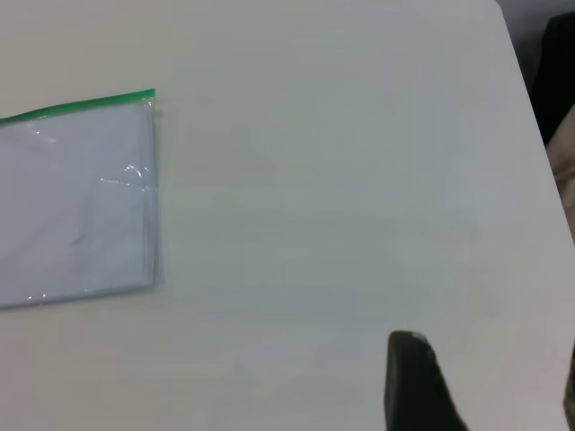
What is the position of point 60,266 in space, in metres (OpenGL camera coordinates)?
(-0.214, -0.044, -0.530)

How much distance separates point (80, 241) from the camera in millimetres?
544

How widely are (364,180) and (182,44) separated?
295 millimetres

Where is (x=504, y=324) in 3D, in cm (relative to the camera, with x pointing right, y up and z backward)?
(19.5, -9.2, -48.6)

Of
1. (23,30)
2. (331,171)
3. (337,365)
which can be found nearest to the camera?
(337,365)

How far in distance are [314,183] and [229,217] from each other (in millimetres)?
95

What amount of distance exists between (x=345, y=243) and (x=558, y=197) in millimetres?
220

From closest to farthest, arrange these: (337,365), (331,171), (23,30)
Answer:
(337,365)
(331,171)
(23,30)

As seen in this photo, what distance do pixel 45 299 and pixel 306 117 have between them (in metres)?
0.326

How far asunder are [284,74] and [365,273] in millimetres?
266

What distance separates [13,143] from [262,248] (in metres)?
0.313

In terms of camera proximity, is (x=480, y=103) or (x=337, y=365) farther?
(x=480, y=103)

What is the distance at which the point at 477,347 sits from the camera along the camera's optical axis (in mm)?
476

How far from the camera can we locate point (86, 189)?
57.6 centimetres

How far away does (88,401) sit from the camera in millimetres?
461

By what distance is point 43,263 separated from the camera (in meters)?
0.532

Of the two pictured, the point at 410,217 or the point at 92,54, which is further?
the point at 92,54

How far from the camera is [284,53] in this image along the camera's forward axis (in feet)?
2.169

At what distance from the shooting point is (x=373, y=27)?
678 millimetres

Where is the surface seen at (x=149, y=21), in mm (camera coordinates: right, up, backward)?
(-170, 254, -704)

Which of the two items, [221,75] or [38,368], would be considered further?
[221,75]

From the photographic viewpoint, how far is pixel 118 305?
507mm

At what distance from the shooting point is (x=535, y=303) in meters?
0.494
